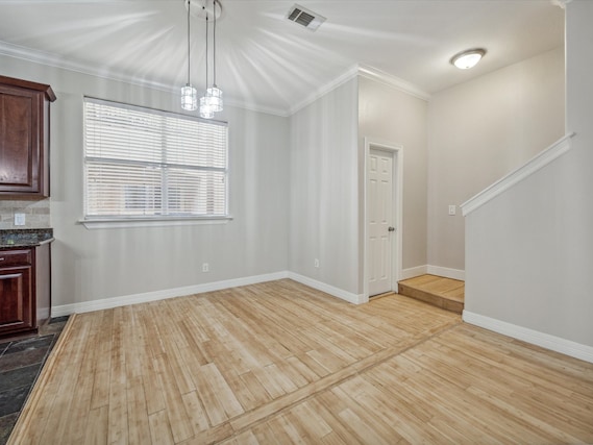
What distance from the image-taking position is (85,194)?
314 centimetres

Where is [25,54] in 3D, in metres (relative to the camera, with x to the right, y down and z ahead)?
(-3.07, -1.90, 2.80)

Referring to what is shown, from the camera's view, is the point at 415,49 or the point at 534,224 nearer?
the point at 534,224

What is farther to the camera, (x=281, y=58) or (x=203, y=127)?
(x=203, y=127)

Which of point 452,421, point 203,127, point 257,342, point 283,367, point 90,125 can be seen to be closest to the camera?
point 452,421

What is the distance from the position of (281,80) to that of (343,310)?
3.24 meters

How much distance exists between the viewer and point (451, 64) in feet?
11.6

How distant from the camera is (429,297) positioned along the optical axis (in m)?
3.60

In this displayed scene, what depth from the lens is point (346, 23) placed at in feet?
8.68

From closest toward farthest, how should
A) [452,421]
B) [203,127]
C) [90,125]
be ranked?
[452,421] < [90,125] < [203,127]

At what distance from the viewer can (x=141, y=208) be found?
351 cm

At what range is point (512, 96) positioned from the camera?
11.9 ft

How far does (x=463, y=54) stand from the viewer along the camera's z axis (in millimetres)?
3283

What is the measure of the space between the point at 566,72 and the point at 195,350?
163 inches

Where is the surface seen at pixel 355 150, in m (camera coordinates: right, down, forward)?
(0.77, -0.95, 3.54)

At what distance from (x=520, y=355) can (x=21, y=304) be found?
15.2 ft

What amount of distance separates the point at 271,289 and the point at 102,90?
3598 mm

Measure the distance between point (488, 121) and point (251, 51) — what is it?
336 centimetres

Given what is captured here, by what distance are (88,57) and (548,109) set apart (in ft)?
18.2

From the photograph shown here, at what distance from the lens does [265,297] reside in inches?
150

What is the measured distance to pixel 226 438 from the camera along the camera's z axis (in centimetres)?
145

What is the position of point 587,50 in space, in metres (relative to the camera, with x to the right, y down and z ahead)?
(2.43, -1.44, 2.36)

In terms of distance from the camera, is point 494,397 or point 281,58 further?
point 281,58
